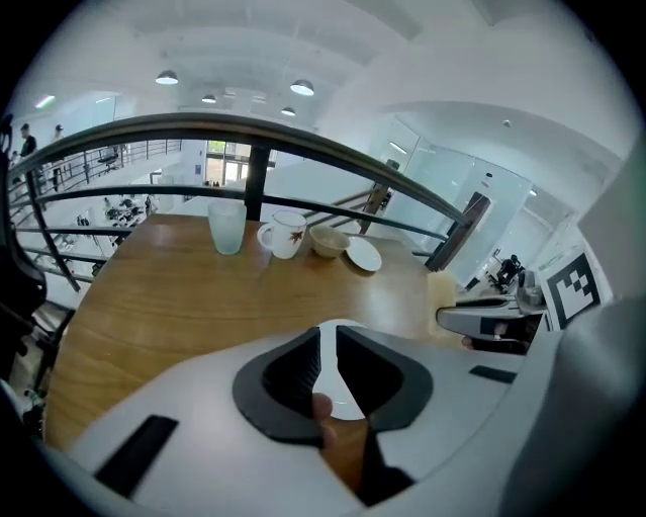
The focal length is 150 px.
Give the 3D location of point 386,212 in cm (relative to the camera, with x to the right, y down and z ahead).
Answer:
(182.5, -130.5, 408.7)

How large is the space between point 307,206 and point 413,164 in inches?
169.77

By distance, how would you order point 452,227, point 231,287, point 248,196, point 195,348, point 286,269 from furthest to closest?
1. point 452,227
2. point 248,196
3. point 286,269
4. point 231,287
5. point 195,348

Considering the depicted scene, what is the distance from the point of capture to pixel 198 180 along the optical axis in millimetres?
3181

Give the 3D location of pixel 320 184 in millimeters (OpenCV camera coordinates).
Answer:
(-27, -939, 1822)

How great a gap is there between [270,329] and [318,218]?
6.384ft

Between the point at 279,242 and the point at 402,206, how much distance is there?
4.229 m

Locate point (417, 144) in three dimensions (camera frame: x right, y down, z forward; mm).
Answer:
(2329, -2836, 2888)

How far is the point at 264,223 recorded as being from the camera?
44.6 cm

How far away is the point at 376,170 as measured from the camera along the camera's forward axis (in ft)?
1.634

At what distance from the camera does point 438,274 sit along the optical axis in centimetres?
17.1

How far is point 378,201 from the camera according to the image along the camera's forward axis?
2236mm

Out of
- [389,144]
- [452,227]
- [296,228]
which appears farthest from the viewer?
[389,144]

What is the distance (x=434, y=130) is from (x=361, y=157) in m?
4.240

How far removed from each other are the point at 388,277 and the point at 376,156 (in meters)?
3.463

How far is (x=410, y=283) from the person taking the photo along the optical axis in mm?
440

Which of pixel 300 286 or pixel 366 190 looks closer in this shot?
pixel 300 286

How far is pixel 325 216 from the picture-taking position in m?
2.068

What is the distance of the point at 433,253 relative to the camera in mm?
1190

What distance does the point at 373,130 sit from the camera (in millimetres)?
2462

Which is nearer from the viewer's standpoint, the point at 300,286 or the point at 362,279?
the point at 300,286

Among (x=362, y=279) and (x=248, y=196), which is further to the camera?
(x=248, y=196)

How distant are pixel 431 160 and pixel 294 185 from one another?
386.9cm
